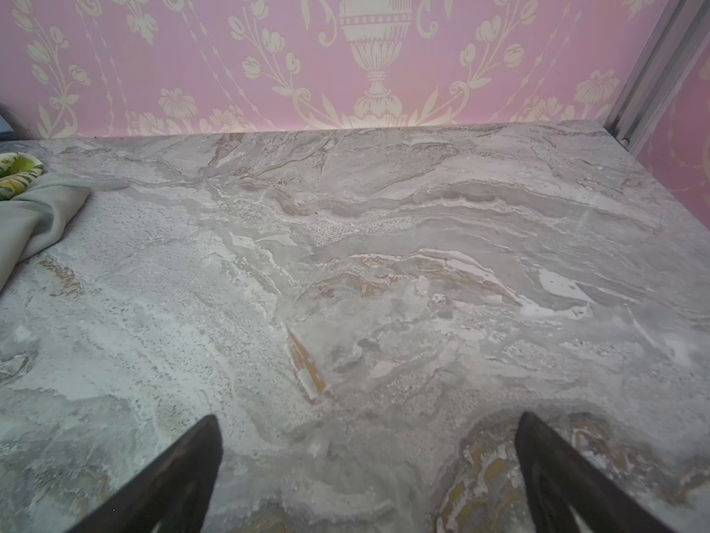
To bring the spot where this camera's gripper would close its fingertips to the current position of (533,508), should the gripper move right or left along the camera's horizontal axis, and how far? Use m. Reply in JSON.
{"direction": "right", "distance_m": 0.048}

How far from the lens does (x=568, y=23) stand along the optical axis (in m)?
0.319

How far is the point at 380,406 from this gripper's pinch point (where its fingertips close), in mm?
82

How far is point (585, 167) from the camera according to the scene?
0.300 meters

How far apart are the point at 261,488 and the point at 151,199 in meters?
0.291

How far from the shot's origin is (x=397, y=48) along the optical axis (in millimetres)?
350

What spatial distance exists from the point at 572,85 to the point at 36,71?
27.28 inches

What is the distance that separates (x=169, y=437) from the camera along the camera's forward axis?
0.172 metres

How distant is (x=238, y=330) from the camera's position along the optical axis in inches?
8.35

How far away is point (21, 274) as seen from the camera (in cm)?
26.3

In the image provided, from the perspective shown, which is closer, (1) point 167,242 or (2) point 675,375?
(2) point 675,375

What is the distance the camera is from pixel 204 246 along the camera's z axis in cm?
26.8

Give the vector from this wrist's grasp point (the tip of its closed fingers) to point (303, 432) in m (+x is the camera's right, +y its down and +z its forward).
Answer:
(-0.030, 0.037, 0.072)

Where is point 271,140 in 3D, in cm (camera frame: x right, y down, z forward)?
(-10.6, -15.1, 38.4)

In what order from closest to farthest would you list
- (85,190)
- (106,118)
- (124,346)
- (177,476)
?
(177,476), (124,346), (85,190), (106,118)

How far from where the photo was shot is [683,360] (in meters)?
0.173

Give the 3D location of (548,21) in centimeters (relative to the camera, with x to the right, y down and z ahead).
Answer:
(21.5, -25.5, 32.0)

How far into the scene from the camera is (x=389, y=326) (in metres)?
0.203

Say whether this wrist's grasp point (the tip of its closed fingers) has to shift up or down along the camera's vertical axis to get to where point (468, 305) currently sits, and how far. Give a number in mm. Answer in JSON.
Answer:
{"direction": "up", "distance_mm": 23}

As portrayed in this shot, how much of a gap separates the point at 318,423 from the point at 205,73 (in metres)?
0.419

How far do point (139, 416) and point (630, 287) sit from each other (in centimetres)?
33.0

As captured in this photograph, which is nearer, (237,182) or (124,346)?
(124,346)

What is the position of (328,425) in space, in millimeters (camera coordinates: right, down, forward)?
(-15, 82, 169)

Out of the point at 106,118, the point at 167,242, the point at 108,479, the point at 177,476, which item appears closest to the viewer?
the point at 177,476

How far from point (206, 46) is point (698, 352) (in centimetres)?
52.6

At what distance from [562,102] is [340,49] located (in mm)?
292

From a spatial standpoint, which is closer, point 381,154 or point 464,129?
point 381,154
